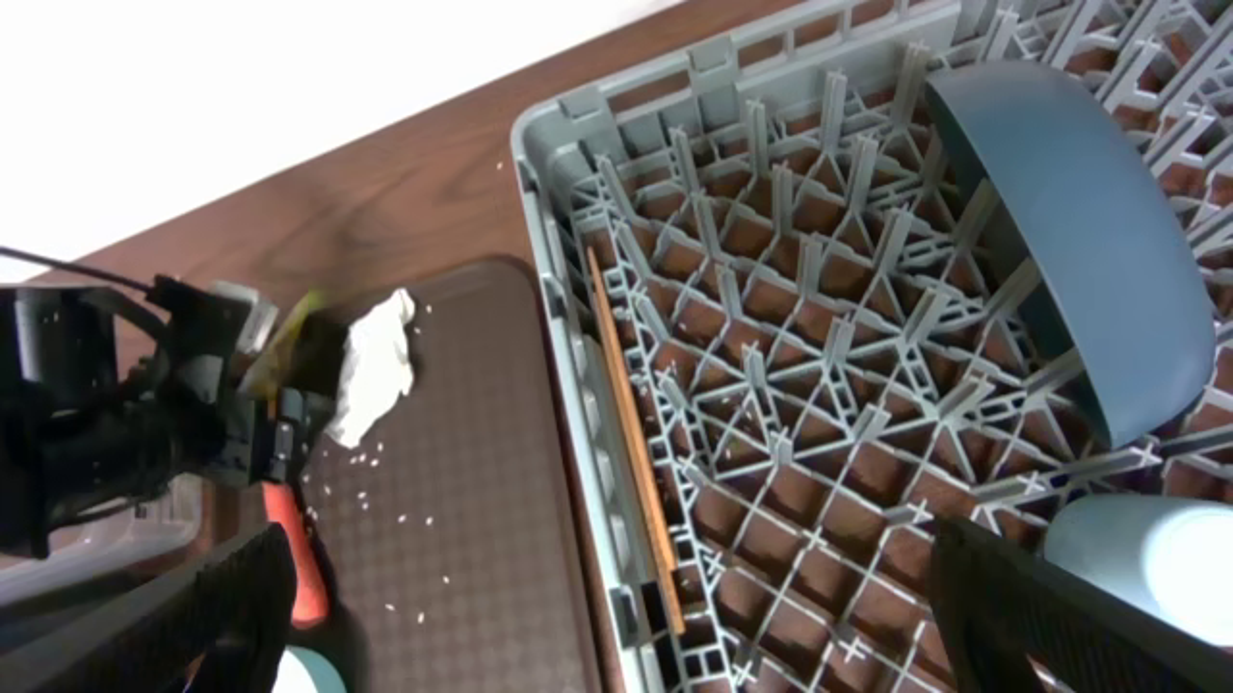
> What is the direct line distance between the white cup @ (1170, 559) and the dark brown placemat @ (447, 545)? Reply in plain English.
~41.2 cm
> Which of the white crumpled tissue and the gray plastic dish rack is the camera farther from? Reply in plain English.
The white crumpled tissue is more distant.
